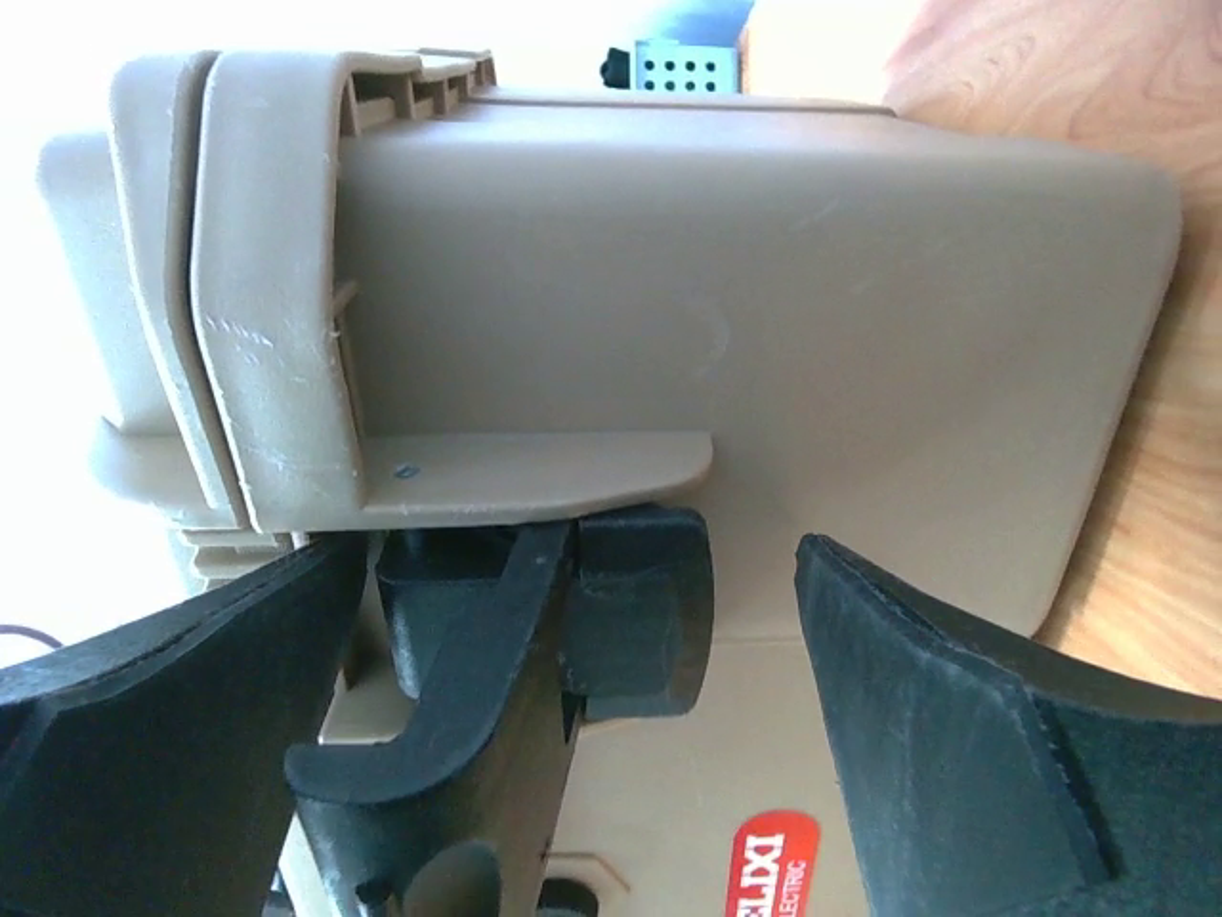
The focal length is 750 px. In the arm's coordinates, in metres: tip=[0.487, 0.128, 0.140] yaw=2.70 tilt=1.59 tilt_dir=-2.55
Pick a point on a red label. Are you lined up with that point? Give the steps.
Red label: pixel (778, 841)
Spot straight below the gripper: (1168, 573)
Offset right in the image ~ -0.110 m
Offset up in the image ~ 0.034 m, after correcting for the viewing angle (in raw pixels, the point is below the landing spot)
Image right, in the arm's axes = (cos(yaw), sin(yaw)) = (cos(2.70), sin(2.70)) = (-0.904, 0.427)
Image up, in the arm's axes = (-sin(yaw), cos(yaw)) = (-0.427, -0.904)
Move = offset right * image right + offset up * image up = -0.110 * (-0.904, 0.427) + 0.034 * (-0.427, -0.904) = (0.085, -0.078) m
New position = tip + move = (0.487, 0.128) + (0.085, -0.078) = (0.572, 0.050) m
Distance to move = sqrt(0.085**2 + (-0.078)**2) = 0.115 m
Lined up (within 0.02 m)? 0.115 >= 0.02, so no
